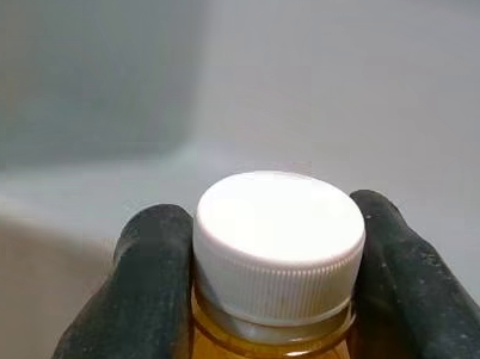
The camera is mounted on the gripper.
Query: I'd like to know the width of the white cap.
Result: Approximately 25 mm.
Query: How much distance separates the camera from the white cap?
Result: Approximately 73 mm.
